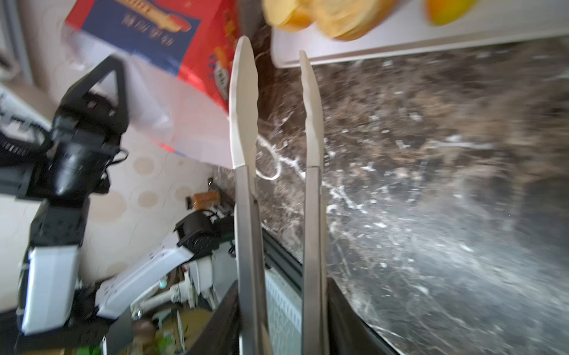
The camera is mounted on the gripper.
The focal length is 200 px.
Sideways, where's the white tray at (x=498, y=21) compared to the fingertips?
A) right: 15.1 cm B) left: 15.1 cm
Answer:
A)
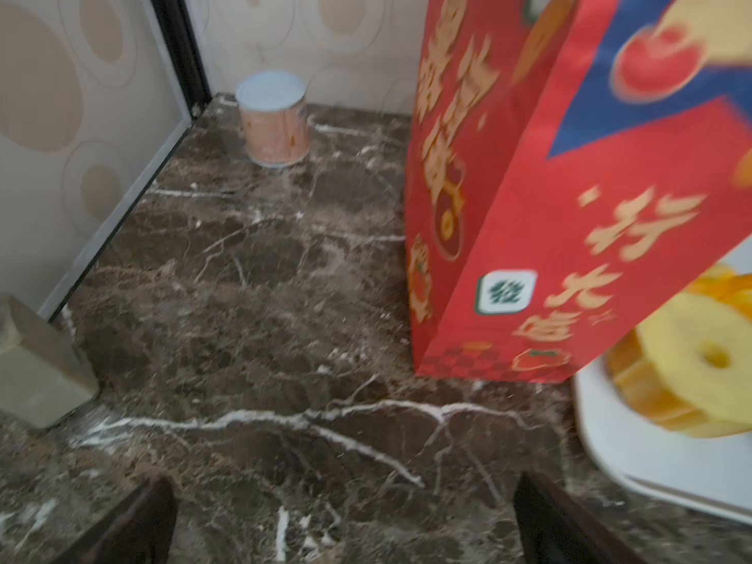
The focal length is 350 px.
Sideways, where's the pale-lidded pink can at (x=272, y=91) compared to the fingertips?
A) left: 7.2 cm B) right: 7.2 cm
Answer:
A)
